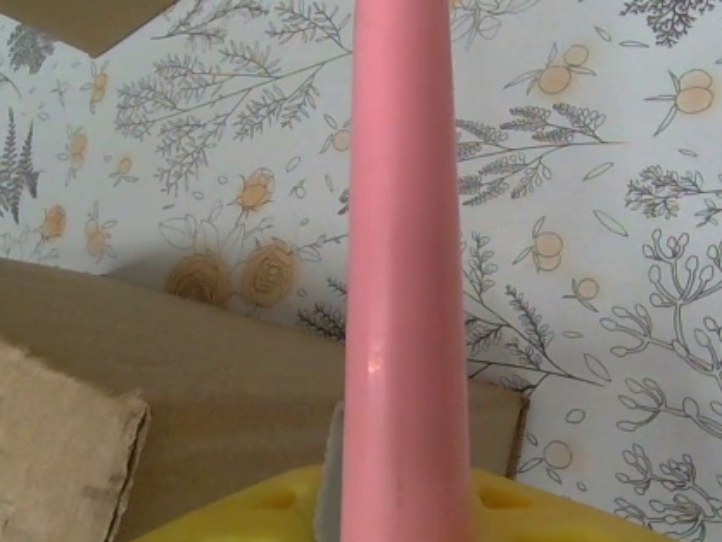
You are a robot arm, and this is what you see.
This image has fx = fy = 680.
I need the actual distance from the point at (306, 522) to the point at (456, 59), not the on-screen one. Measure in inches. Roughly 8.6 in
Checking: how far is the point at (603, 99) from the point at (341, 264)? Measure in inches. Roughly 4.6 in
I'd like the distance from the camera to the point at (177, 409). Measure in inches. Roughly 3.9 in
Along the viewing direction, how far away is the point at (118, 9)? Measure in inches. Roughly 13.5 in
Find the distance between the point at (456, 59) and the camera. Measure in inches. Roughly 10.2 in
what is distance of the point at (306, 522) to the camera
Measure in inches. Roughly 3.0 in
